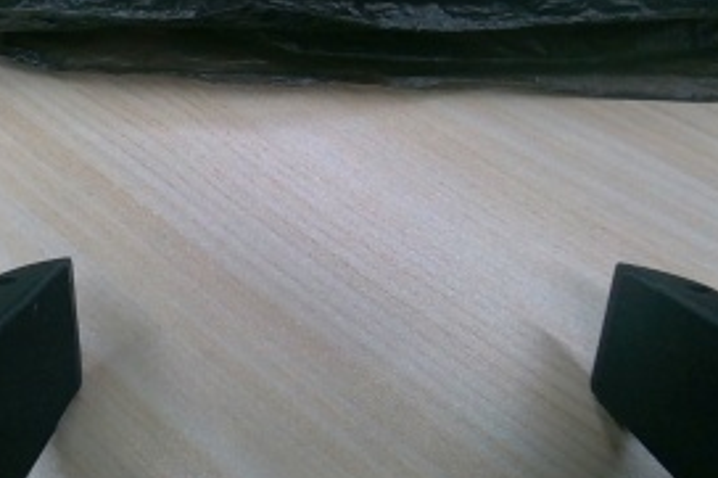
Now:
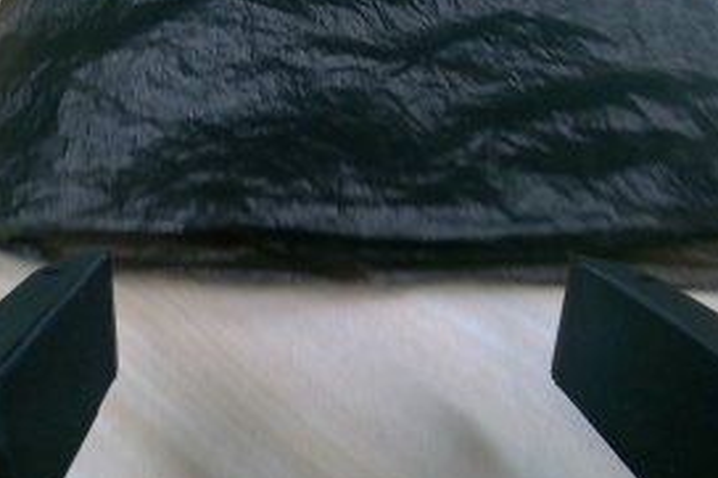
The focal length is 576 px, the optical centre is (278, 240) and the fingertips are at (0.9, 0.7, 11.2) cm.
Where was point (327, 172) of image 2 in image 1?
out of view
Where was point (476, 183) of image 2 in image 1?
out of view
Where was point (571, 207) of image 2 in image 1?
[600, 1]
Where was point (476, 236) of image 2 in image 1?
[499, 27]
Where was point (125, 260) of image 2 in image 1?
[129, 70]
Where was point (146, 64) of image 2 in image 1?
out of view
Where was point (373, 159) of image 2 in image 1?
out of view
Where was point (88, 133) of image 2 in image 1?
out of view
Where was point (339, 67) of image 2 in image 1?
out of view
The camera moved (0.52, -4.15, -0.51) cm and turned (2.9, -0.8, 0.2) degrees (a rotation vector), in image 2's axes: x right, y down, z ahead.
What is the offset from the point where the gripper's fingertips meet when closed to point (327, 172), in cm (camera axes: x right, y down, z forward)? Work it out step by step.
In image 1: out of view, so can't triangulate
Estimated depth ≈ 15.0 cm
Right of the camera = (x − centre x) × depth / focal length = (327 − 278) × 15.0 / 576 = 1.3 cm
Down from the camera = (y − centre y) × depth / focal length = (172 − 240) × 15.0 / 576 = -1.8 cm
From the fingertips = (right, down, depth) − fingertips = (1.3, -1.8, 15.0) − (0.9, 0.7, 11.2) = (0.4, -2.5, 3.8) cm
Would closing now pinch that exact spot? no
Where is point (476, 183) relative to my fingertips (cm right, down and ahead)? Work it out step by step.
In image 1: out of view, so can't triangulate
Estimated depth ≈ 14.9 cm
Right of the camera = (x − centre x) × depth / focal length = (476 − 278) × 14.9 / 576 = 5.1 cm
Down from the camera = (y − centre y) × depth / focal length = (183 − 240) × 14.9 / 576 = -1.5 cm
From the fingertips = (right, down, depth) − fingertips = (5.1, -1.5, 14.9) − (0.9, 0.7, 11.2) = (4.2, -2.2, 3.7) cm
Would closing now pinch that exact spot? no
